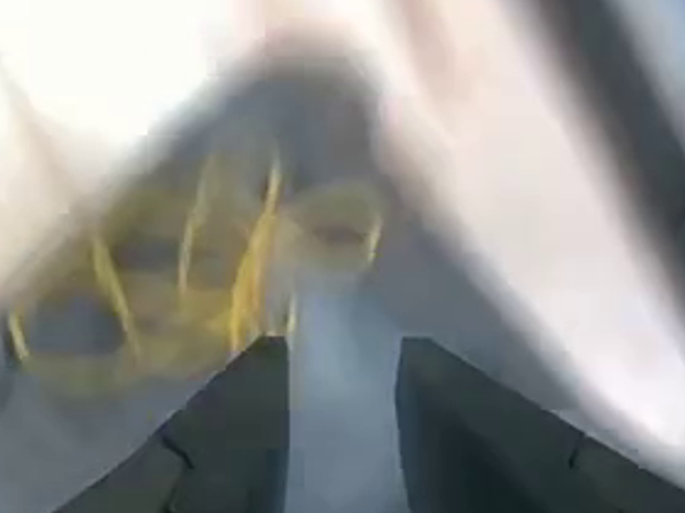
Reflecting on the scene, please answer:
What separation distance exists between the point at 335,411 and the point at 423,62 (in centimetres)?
13.1

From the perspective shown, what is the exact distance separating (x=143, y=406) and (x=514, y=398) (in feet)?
0.69

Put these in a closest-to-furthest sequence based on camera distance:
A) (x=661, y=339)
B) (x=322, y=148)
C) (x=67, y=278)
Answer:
(x=67, y=278) → (x=322, y=148) → (x=661, y=339)

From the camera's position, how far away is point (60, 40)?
0.25 meters

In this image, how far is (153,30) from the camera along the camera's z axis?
0.26 m

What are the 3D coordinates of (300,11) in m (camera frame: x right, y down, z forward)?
(-0.015, -0.085, 0.274)

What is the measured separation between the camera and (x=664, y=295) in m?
0.33

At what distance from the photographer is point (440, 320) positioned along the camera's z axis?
12.00 inches

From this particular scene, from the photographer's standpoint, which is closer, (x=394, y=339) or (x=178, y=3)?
(x=178, y=3)

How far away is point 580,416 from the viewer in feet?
1.08

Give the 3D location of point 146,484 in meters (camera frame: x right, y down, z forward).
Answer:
(-0.016, 0.019, 0.064)

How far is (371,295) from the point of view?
11.61 inches

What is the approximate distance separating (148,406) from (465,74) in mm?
165

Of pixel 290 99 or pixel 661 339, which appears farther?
pixel 661 339

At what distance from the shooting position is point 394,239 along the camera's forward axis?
295 mm

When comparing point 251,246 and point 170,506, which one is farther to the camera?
point 251,246

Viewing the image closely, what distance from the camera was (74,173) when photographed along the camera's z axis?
0.26 metres

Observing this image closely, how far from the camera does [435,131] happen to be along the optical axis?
295 mm

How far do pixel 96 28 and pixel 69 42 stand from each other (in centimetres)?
1.0

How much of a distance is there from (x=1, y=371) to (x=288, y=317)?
100 millimetres

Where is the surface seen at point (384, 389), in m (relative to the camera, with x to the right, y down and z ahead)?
(0.015, 0.049, 0.301)

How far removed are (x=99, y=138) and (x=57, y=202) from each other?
25mm

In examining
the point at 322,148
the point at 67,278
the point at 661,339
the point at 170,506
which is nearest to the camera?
the point at 170,506
